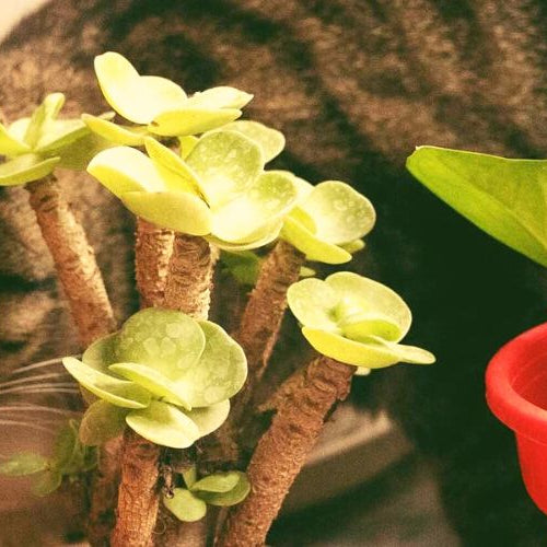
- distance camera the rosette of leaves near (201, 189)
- The rosette of leaves near (201, 189) sits about 32.9 cm away.
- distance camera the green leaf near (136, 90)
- The green leaf near (136, 90) sits about 36.7 cm away.
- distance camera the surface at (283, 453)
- The surface at (283, 453) sits about 38.6 cm away.
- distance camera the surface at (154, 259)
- The surface at (154, 259) sits about 38.1 cm away.
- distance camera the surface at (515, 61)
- The surface at (515, 61) sits about 47.0 cm away.
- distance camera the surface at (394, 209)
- The surface at (394, 209) sits about 49.7 cm away.
